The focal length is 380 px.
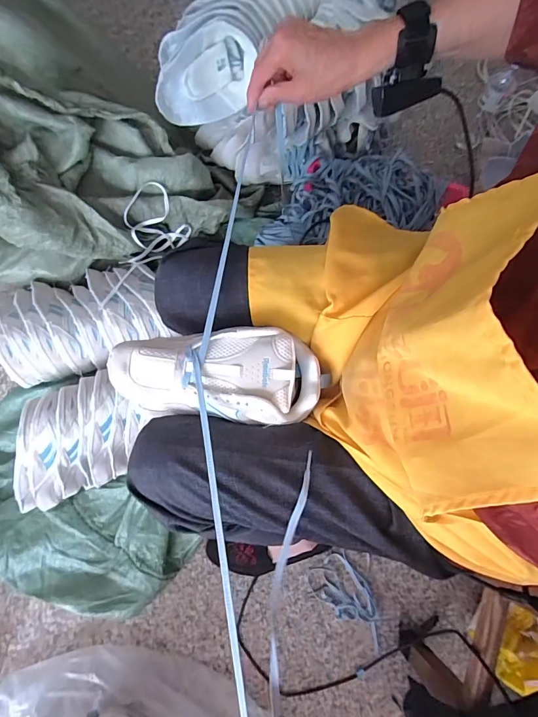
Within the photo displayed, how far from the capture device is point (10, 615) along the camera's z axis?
2.369 ft

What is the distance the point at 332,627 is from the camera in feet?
2.384

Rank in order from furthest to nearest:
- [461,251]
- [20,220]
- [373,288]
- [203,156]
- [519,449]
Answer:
[203,156] → [20,220] → [373,288] → [461,251] → [519,449]

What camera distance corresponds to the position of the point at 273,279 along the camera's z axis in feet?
1.379

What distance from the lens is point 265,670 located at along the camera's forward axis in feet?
2.313

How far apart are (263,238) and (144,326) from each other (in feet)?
1.001

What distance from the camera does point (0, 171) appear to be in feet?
2.187

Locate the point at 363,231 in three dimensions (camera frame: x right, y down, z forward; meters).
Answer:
(0.115, -0.154, 0.460)

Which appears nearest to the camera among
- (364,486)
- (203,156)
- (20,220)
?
(364,486)

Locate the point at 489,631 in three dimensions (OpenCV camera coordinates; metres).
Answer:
(0.295, 0.365, 0.504)

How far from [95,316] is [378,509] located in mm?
613

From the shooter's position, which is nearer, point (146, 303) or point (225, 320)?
point (225, 320)

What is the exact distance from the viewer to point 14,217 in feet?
2.214

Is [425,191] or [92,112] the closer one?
[92,112]

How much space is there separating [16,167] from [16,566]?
750 millimetres

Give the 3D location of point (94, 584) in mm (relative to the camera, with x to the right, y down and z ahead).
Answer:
(-334, 433, 722)

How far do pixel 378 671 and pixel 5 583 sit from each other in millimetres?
727

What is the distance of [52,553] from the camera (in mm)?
728

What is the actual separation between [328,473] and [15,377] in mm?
673

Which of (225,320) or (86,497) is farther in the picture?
(86,497)

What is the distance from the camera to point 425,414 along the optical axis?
0.290 meters

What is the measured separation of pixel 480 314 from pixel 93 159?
2.899 feet

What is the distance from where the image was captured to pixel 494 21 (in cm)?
37.1
